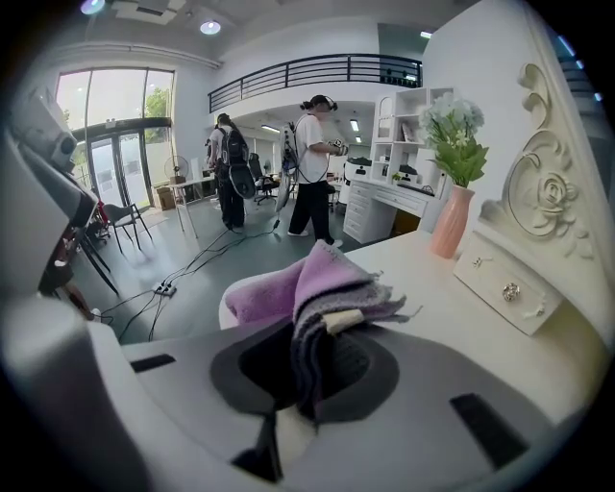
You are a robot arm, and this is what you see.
More than 2.3 metres between the camera and the surface at (x=291, y=251)?

no

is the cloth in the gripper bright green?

no, it's purple and grey

Which is closer: the cream carved wooden dressing table @ (x=424, y=283), the smooth grey floor @ (x=192, y=251)?

the cream carved wooden dressing table

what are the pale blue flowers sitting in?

they're in a pink vase.

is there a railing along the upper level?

yes, there's a black railing up there.

How distant is the cream carved wooden dressing table @ (x=424, y=283) from the smooth grey floor @ (x=192, y=251)? No need to be exact.

~2.1 metres

In this picture, how far from the camera is the surface at (x=418, y=257)? No need to be exact.

~0.2 metres

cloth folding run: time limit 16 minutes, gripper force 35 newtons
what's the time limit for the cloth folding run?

the time limit is 16 minutes.

